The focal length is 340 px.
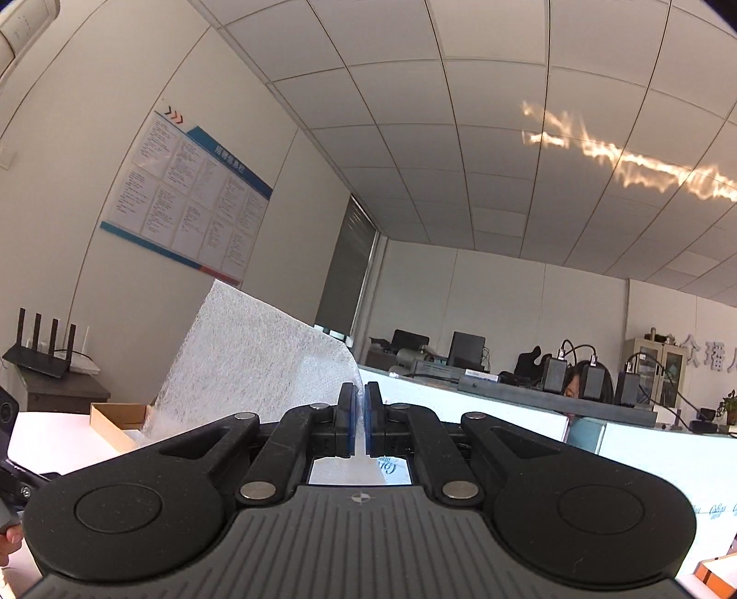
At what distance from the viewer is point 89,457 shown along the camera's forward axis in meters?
0.400

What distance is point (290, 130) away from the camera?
2505 mm

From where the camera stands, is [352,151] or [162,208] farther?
[352,151]

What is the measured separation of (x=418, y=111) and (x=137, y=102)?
1802mm

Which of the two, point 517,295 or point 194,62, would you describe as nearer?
point 194,62

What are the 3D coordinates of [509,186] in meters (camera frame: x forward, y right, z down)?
(2.673, 1.330, -1.061)

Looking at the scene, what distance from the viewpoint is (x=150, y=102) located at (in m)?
1.351

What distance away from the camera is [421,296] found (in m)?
4.478

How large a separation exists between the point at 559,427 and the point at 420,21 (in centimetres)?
191.3

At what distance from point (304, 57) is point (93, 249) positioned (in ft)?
5.568

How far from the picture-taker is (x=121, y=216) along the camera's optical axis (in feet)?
4.607

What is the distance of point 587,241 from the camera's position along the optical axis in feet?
10.038

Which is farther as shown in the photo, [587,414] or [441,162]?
[441,162]

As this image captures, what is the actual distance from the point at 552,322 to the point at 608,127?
2756 mm

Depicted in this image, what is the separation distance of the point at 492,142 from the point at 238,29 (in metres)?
1.931

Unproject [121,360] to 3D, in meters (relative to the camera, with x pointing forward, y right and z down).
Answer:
(1.535, -1.280, 0.284)

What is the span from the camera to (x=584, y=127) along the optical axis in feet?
5.378

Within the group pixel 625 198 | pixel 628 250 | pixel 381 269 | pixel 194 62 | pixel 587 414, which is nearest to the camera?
pixel 587 414

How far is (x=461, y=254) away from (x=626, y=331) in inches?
97.98

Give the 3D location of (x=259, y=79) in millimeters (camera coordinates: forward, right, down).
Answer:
(2019, -711, -1660)

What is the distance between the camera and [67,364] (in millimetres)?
1015

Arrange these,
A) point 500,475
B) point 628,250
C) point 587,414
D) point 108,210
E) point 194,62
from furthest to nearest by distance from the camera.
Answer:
point 628,250
point 194,62
point 108,210
point 587,414
point 500,475

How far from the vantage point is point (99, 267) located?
4.383 feet
